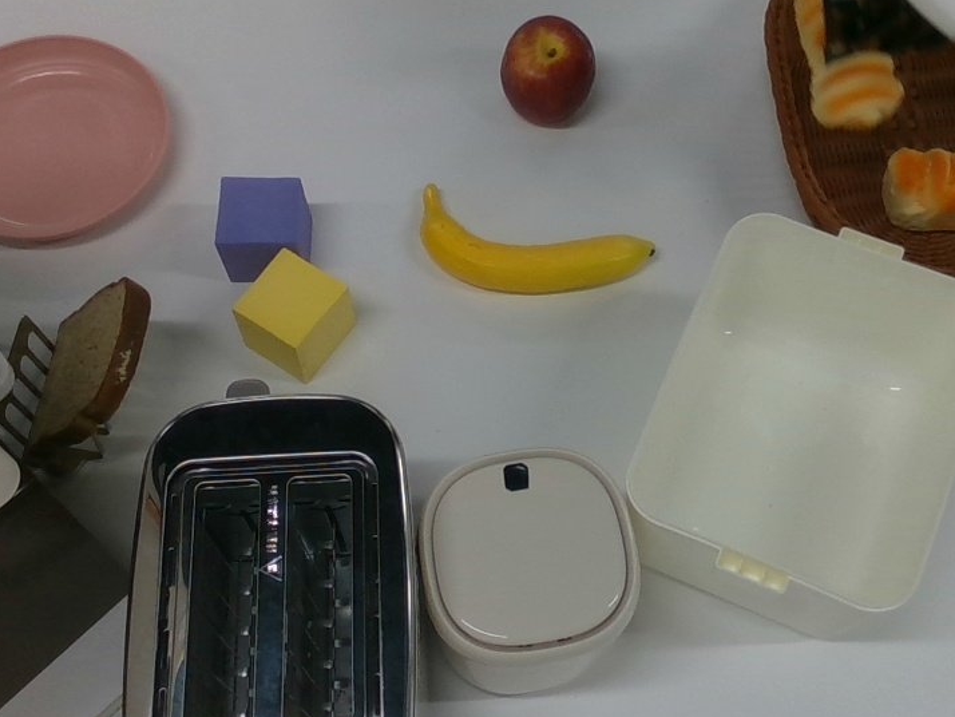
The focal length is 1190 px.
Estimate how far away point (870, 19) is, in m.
0.85
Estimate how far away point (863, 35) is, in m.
0.85
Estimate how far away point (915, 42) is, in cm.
85.5
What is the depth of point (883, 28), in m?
0.83
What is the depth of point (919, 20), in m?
0.84
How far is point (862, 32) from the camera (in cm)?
85.4
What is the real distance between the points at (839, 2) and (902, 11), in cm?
4.4
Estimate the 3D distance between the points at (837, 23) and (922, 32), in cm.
6.3
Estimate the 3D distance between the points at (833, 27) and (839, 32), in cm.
1.1
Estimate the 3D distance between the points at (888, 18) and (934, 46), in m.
0.07
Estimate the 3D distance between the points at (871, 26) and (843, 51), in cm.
4.3
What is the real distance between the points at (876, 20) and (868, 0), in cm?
2.9
